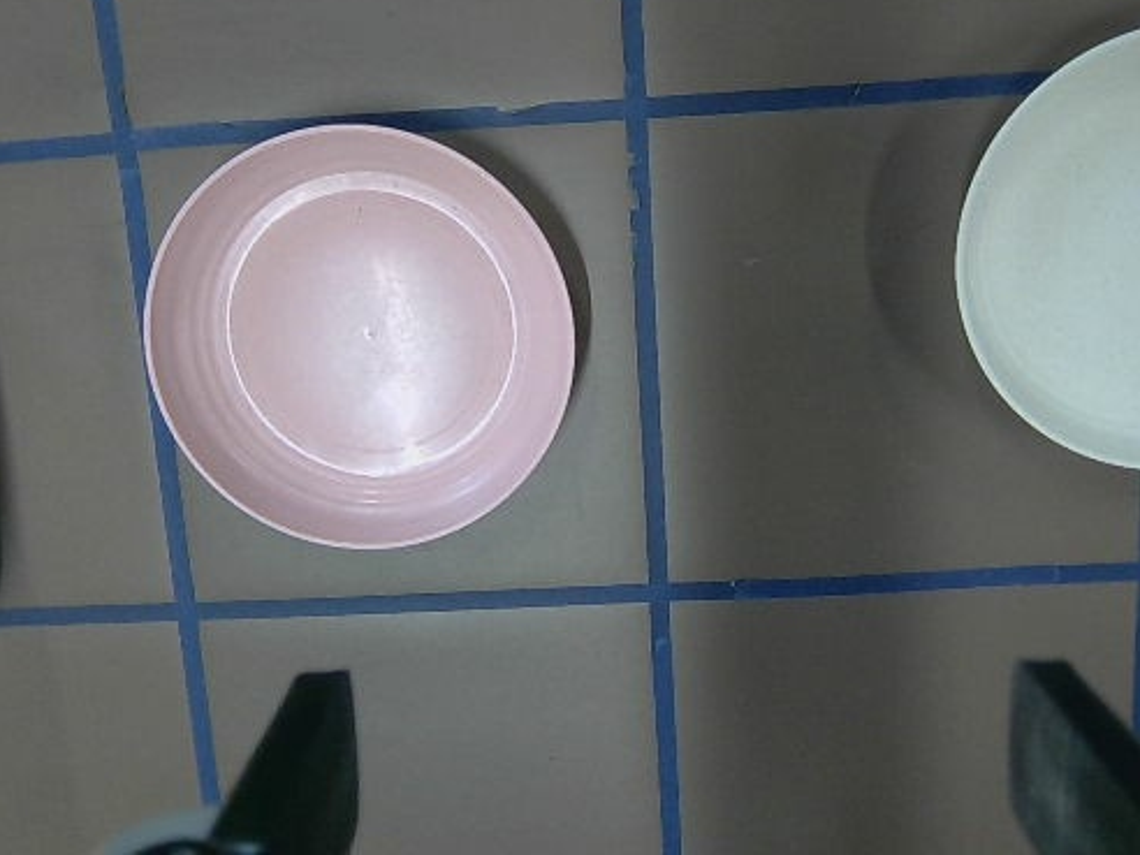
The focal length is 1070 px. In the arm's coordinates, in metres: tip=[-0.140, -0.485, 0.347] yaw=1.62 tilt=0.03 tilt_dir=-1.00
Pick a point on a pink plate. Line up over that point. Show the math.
Pink plate: at (362, 332)
Spot straight below the gripper: (645, 324)
Gap right in the picture ≈ -0.137 m
Gap up in the picture ≈ -0.001 m
Picture right, in the arm's axes = (cos(yaw), sin(yaw)) = (cos(1.62), sin(1.62)) = (-0.049, 0.999)
Picture up, in the arm's axes = (-sin(yaw), cos(yaw)) = (-0.999, -0.049)
Move = gap right * picture right + gap up * picture up = -0.137 * (-0.049, 0.999) + (-0.001) * (-0.999, -0.049) = (0.008, -0.137) m
New position = tip + move = (-0.140, -0.485) + (0.008, -0.137) = (-0.132, -0.622) m
Distance to move = sqrt(0.008^2 + (-0.137)^2) = 0.137 m
Lined up already (within 0.02 m)? 0.137 >= 0.02, so no
